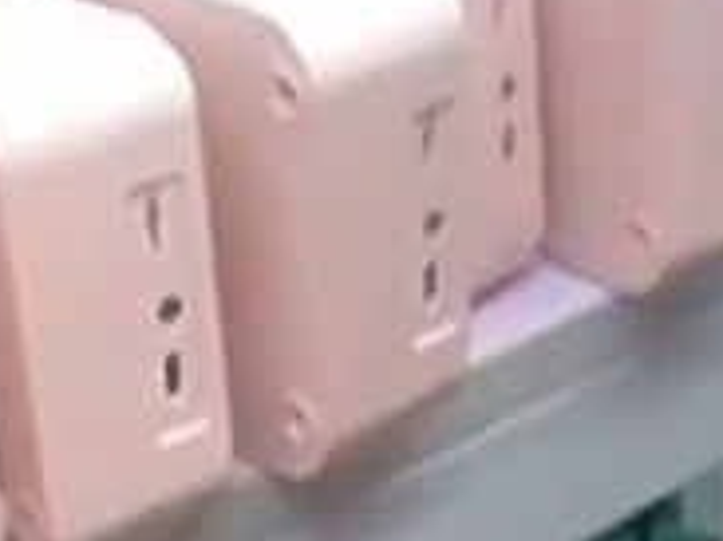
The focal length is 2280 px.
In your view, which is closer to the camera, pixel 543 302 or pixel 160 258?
pixel 160 258

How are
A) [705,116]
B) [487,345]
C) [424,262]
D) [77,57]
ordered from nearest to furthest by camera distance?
[77,57], [424,262], [705,116], [487,345]

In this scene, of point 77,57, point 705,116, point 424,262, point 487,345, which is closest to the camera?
point 77,57

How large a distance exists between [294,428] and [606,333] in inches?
4.47

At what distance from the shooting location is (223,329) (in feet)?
1.40

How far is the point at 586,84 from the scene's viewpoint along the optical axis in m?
0.49

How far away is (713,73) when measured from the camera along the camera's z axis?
1.602ft

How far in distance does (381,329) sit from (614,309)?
10.2 cm

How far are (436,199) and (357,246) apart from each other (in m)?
0.02

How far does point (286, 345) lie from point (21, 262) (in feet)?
0.22

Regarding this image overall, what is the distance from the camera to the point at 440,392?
45.9cm

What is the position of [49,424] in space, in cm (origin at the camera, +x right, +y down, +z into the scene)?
(-5.4, 2.7, 39.6)

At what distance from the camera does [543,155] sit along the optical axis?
1.658ft

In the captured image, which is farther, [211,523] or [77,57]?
[211,523]

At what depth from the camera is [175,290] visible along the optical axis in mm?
410

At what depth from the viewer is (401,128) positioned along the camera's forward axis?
420mm

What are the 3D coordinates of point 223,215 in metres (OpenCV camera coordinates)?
(-0.026, -0.010, 0.425)

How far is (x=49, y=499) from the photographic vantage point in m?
0.40

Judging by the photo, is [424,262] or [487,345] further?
[487,345]

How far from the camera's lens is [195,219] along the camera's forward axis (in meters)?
0.41

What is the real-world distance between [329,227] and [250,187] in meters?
0.02

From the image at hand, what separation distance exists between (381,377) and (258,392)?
0.02 meters

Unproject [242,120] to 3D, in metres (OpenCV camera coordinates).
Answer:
(-0.021, -0.027, 0.415)
